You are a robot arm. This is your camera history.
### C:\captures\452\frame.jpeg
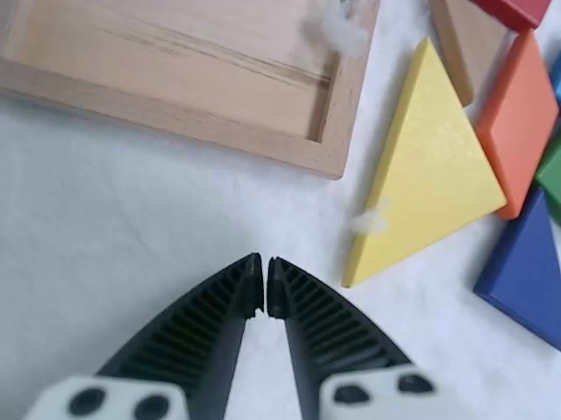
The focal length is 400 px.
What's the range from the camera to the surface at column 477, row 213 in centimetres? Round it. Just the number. 16
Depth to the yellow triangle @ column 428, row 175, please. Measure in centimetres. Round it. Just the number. 15
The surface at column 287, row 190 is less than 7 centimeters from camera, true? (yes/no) no
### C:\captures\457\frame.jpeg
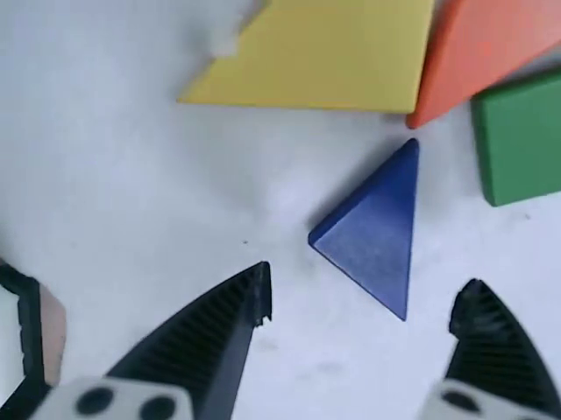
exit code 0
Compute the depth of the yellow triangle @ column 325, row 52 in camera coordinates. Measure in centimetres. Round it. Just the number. 12
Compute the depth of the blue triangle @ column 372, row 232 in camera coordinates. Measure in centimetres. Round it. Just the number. 15
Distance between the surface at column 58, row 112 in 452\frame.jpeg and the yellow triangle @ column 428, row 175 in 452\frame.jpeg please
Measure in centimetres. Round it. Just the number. 14
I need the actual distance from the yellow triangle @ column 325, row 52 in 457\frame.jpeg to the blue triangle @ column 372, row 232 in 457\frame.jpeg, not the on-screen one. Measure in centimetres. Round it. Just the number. 7
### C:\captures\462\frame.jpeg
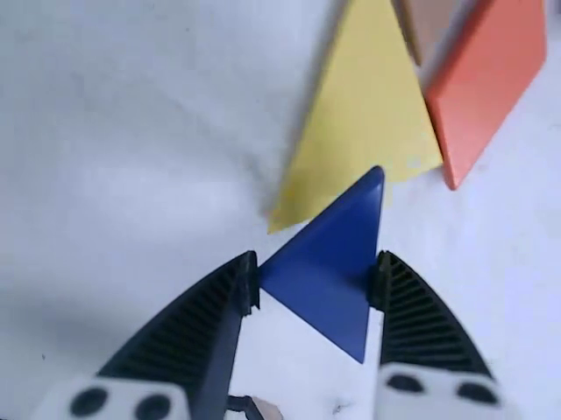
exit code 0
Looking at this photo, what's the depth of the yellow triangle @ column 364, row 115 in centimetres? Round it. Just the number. 13
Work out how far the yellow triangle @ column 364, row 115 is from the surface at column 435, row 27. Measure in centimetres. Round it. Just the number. 3
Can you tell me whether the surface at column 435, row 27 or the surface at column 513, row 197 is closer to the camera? surface at column 435, row 27
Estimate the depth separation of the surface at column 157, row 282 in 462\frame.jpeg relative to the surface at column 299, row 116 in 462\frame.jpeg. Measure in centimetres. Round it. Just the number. 4
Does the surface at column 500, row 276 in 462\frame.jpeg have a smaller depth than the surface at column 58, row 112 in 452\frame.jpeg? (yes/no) no
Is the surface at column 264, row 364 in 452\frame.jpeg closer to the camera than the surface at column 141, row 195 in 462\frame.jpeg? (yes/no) yes
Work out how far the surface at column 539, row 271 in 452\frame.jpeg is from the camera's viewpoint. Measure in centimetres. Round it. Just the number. 16
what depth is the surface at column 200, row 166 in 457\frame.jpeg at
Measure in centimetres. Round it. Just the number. 15
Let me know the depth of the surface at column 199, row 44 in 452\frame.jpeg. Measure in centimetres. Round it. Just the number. 14
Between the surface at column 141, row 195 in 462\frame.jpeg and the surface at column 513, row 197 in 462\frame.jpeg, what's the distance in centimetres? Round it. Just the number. 15
